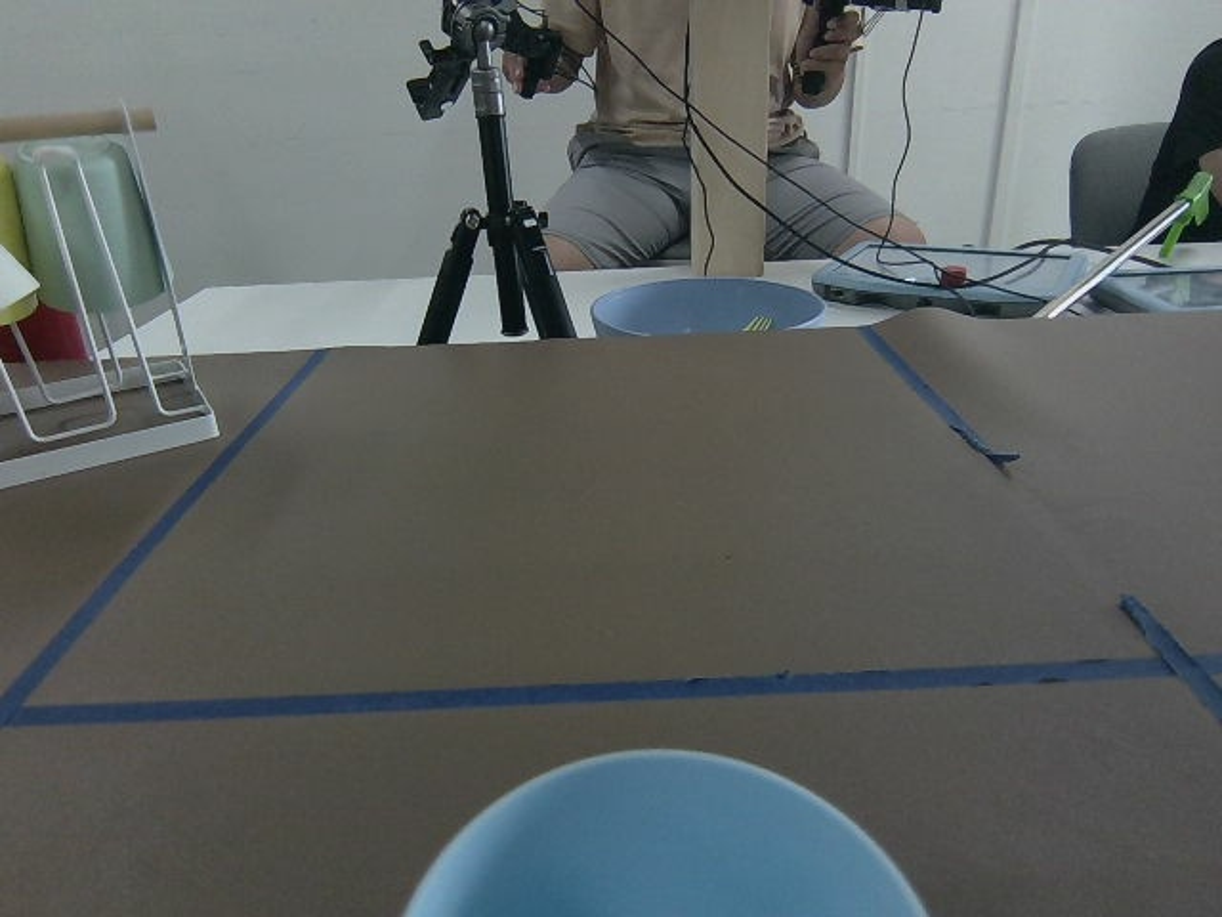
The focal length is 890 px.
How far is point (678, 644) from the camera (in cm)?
32.4
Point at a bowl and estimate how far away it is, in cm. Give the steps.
Pixel: (690, 304)
Edges: (592, 310), (821, 300)
Size in pixels = sqrt((821 - 592)^2 + (310 - 300)^2) = 229 px
Real size ≈ 19.7 cm
Distance from the camera = focal length * real size / size in pixels = 890 * 19.7 / 229 = 76.6 cm
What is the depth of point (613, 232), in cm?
144.9
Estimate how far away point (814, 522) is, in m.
0.400
